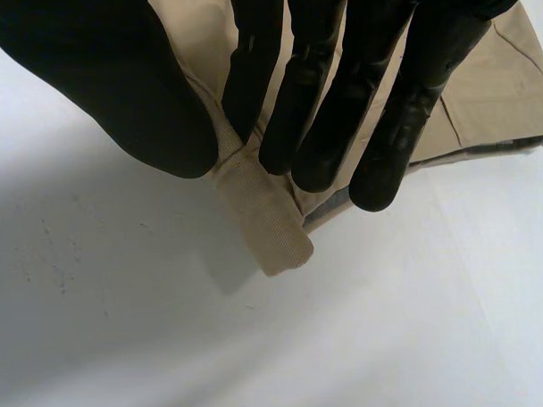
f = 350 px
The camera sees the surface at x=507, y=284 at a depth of 10.5 inches.
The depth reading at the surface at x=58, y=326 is 5.5 inches.
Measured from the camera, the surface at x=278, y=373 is 6.8 inches away.
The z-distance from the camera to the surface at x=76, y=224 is 5.9 inches.
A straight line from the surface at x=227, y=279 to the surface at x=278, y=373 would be 2.1 inches long.
